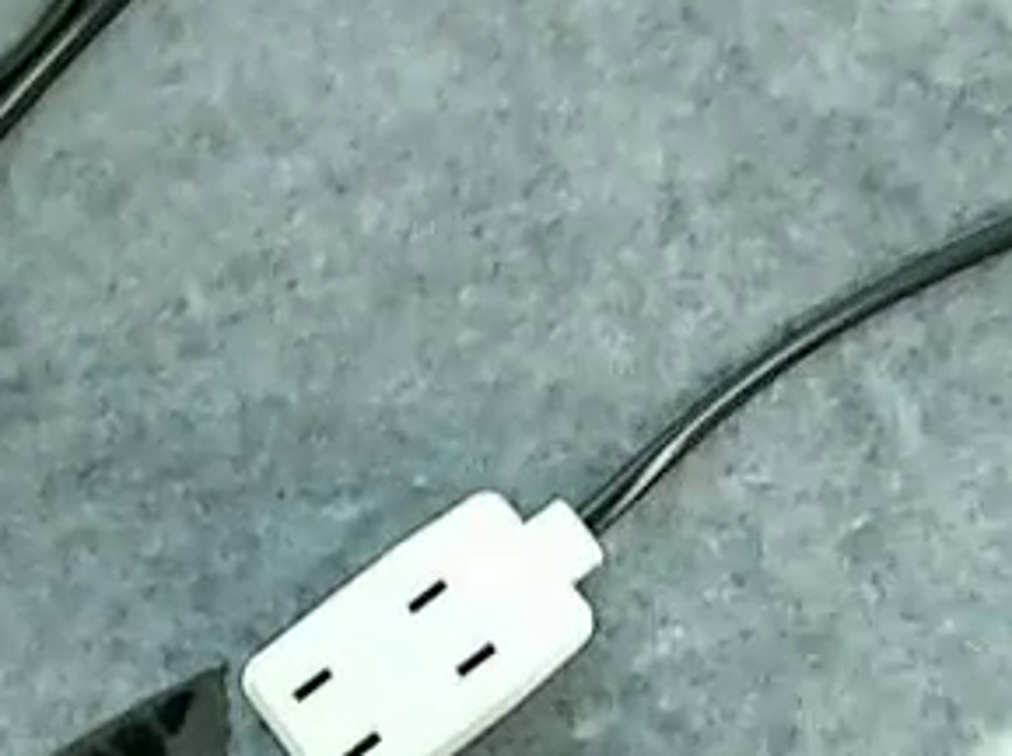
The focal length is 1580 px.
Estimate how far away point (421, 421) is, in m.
0.25
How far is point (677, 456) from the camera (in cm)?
24.5
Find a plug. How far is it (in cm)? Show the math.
Location: (463, 617)
Edges: (292, 753), (582, 528)
Apparent size = sqrt((582 - 292)**2 + (753 - 528)**2) = 367 px
Actual size ~ 5.6 cm
Distance from the camera = focal length * actual size / apparent size = 1580 * 5.6 / 367 = 24.1 cm
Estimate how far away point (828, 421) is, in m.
0.25
